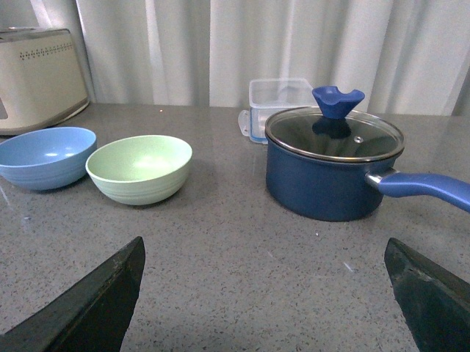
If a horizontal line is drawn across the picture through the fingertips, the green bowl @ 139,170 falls above it.
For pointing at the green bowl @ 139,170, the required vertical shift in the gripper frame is down.
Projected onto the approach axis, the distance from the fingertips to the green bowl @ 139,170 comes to 31 cm.
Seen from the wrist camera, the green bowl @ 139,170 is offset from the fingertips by 15 cm to the left.
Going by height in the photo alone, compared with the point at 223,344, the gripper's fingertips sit higher.
